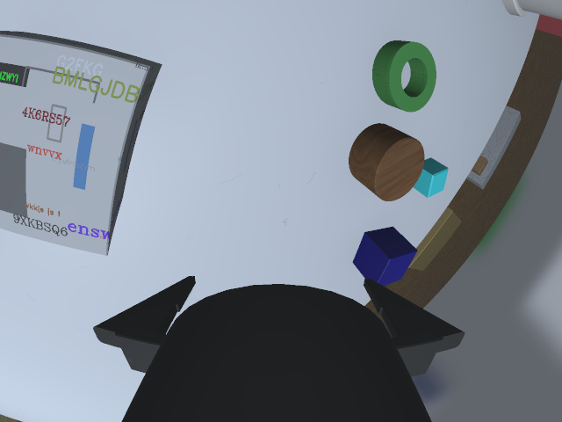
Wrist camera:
What's the distance to the cube near x=431, y=178 from the camera position, in meters? Tell me briefly.
Somewhere near 0.215 m.
What's the distance to the cylinder near x=386, y=161 from the camera position, in meters? Tell me briefly.
Somewhere near 0.166 m.
What's the distance to the block near x=384, y=255 from the camera position, in meters? Tell me briefly.
Somewhere near 0.235 m.
What's the distance to the box near x=67, y=136 from the camera position, in meters? Tell me briefly.
Somewhere near 0.068 m.
What's the distance to pixel x=304, y=35 from the camera position, in meters? Tell me briefly.
Somewhere near 0.131 m.
